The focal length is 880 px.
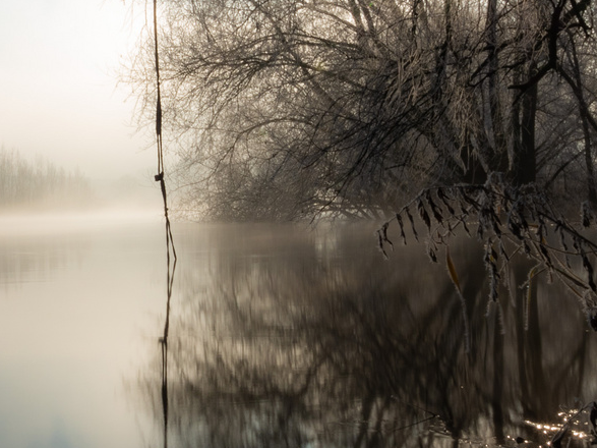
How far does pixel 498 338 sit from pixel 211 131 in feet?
20.3

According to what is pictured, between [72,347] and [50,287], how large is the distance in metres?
3.96

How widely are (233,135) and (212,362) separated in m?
6.49

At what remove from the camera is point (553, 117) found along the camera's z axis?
1218 centimetres

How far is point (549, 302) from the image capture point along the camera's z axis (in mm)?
8369

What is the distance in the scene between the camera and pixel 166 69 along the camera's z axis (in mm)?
11298

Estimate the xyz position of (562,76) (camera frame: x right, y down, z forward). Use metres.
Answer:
(1.00, -0.56, 3.55)

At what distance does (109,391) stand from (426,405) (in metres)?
1.67

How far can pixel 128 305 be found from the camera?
814cm

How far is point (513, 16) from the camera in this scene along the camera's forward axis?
4.52 metres

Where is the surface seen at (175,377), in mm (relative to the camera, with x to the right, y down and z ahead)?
(-718, 888, 5028)

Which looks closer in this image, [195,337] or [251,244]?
[195,337]

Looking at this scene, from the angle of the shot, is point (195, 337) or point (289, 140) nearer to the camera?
point (195, 337)

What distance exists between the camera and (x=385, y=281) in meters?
10.3

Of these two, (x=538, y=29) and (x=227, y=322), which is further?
(x=227, y=322)

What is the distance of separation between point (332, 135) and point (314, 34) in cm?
514

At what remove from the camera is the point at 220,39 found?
36.3 ft

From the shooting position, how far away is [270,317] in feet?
24.0

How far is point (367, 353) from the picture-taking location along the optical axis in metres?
5.63

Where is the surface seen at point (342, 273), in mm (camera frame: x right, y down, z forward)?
(518, 621, 11190)

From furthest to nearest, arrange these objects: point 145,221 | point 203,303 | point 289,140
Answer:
1. point 145,221
2. point 289,140
3. point 203,303

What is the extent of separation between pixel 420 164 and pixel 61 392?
5102mm

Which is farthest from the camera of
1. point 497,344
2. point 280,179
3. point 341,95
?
point 280,179
